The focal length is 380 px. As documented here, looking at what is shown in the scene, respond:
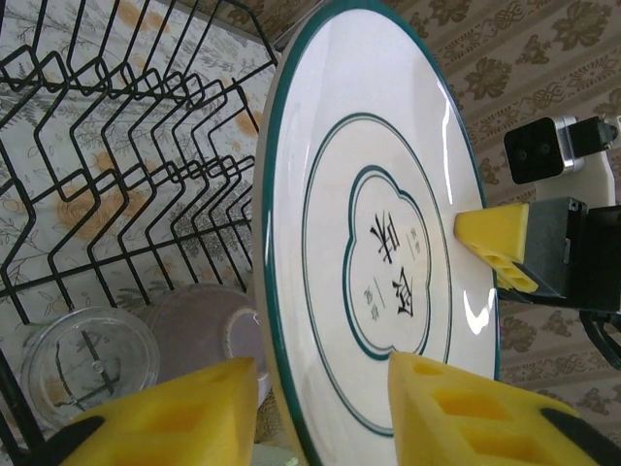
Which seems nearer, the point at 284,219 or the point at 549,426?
the point at 549,426

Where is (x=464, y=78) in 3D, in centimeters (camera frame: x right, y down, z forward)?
(25.4, -26.2, 63.3)

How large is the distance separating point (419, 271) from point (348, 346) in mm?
77

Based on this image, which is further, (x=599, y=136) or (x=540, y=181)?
(x=540, y=181)

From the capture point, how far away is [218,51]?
549 mm

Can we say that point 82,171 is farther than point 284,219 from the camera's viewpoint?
Yes

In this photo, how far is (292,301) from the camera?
91 millimetres

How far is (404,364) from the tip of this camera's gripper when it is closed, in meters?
0.022

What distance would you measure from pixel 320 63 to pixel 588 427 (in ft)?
0.342

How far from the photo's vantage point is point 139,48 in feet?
1.381

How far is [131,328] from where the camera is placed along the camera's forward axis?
0.619 ft

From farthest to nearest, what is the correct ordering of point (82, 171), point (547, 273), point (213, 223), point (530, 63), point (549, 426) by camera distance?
point (530, 63) > point (213, 223) > point (82, 171) > point (547, 273) > point (549, 426)

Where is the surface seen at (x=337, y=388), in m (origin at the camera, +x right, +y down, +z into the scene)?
(0.007, 0.046, 0.111)

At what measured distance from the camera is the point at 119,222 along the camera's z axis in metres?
0.321

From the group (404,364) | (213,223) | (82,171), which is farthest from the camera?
(213,223)

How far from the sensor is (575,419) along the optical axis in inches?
2.39

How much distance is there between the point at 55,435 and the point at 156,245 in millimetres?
298

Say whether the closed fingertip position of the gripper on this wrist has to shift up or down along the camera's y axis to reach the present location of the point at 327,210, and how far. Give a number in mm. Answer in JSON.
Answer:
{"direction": "up", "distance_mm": 42}

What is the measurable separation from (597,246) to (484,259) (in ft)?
0.219

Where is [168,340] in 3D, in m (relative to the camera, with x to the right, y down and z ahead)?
(-0.094, 0.069, 0.243)

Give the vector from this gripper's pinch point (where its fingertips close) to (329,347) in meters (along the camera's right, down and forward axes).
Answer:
(0.003, -0.001, 0.018)

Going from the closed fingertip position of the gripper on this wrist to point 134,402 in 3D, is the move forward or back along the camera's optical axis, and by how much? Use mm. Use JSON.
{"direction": "back", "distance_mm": 24}

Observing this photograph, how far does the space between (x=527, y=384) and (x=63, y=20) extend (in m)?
0.841

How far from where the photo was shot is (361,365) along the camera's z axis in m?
0.130

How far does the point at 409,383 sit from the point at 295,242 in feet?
0.141

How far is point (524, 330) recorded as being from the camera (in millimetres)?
658

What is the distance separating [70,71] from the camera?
1.099 ft
